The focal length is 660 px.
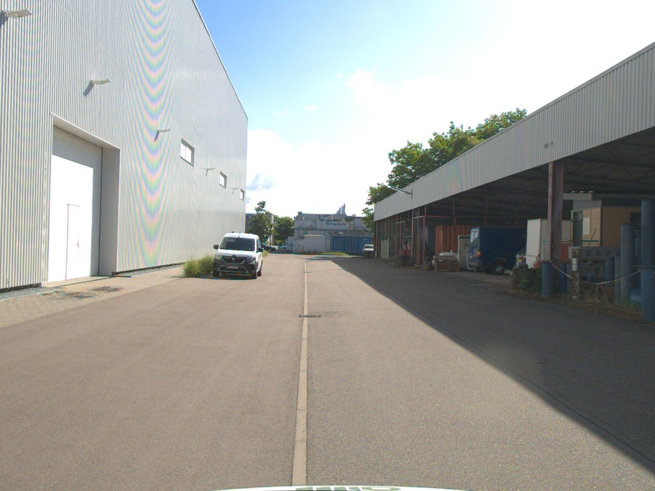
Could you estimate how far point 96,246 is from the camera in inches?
917

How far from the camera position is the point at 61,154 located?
19.8m

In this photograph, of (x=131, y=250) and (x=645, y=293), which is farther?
(x=131, y=250)

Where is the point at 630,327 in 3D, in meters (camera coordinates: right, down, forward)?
(5.51, 1.42, 12.16)

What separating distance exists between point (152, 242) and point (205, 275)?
3161mm

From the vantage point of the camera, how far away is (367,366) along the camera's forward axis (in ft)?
27.5

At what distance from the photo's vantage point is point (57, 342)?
9.36 metres

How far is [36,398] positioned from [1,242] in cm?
983

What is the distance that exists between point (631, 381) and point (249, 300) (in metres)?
11.7

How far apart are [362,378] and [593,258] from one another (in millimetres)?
13437

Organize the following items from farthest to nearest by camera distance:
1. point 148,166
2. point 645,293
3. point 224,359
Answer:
1. point 148,166
2. point 645,293
3. point 224,359

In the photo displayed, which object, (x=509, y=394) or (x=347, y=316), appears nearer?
(x=509, y=394)

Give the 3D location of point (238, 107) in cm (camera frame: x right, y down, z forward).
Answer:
(-852, -1264, 6340)

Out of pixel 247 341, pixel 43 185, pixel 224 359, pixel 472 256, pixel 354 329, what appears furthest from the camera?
pixel 472 256

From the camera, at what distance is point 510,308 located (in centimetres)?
1558

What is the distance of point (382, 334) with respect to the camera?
11533 mm

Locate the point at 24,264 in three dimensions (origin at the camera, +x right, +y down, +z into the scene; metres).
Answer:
(-7.34, 0.45, 15.86)

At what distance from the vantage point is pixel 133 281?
854 inches

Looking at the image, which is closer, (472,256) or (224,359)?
(224,359)

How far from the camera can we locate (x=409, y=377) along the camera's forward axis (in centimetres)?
778

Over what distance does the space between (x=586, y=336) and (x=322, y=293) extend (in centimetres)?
1113

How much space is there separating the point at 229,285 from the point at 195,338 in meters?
12.6

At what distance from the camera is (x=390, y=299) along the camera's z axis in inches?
716
